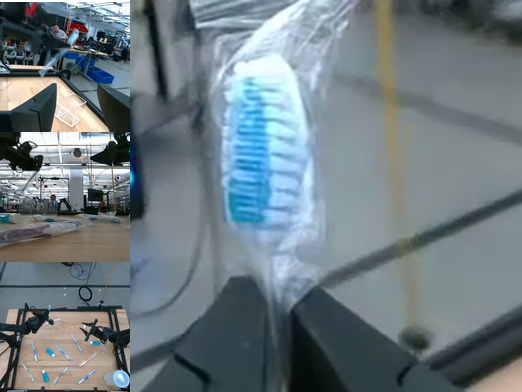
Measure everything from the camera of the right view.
Distance of the plastic-wrapped blue-and-white toothbrush at 264,151 relative to the surface at 148,295?
=> 1.97 m
How far is the surface at 263,140 away from the surface at 466,12?
=> 4.72 m
Tell me how far into the scene the plastic-wrapped blue-and-white toothbrush at 264,151 sits, measured from the camera.
=> 0.10 m
